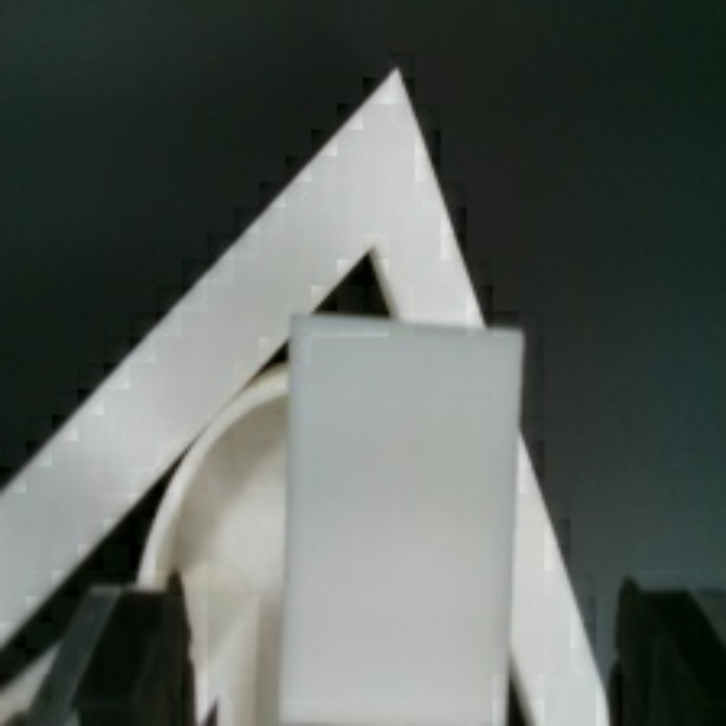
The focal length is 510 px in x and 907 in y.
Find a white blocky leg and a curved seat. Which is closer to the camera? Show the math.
White blocky leg: at (403, 520), depth ~ 7.8 cm
Curved seat: at (222, 536), depth ~ 16.5 cm
Compare the depths: 7.8 < 16.5
Closer to the camera: white blocky leg
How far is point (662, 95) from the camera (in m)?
0.182
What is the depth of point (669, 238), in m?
0.185
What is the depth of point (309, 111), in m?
0.172
